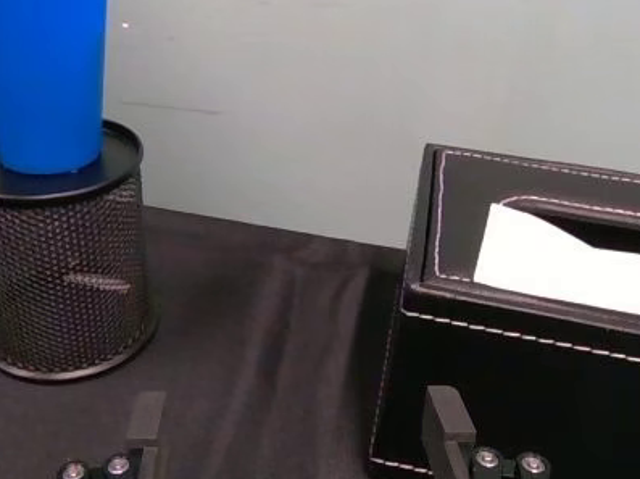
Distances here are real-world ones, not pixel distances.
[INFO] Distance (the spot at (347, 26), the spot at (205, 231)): 32.9 centimetres.
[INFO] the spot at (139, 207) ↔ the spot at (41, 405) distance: 9.7 centimetres.
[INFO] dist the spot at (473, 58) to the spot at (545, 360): 48.1 centimetres.
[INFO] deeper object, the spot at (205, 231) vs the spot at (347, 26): The spot at (347, 26).
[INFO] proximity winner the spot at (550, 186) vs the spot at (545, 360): The spot at (545, 360).
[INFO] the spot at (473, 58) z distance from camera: 64.0 centimetres.
